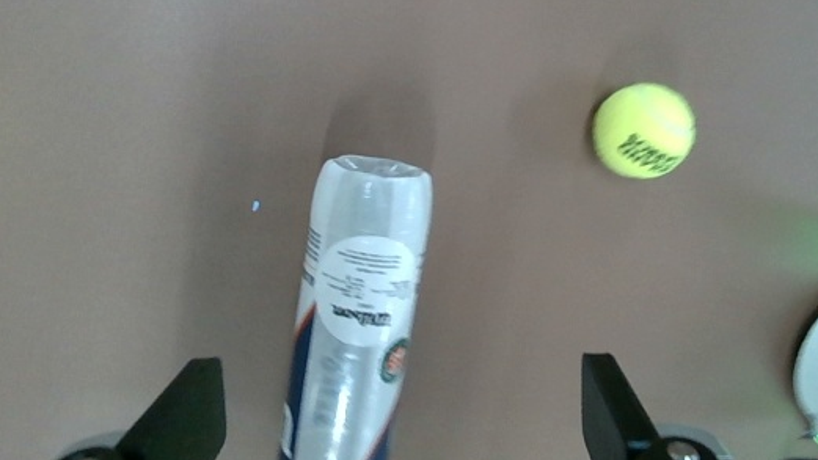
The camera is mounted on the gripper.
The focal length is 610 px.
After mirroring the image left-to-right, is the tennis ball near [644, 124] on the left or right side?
left
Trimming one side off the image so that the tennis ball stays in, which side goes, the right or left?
left
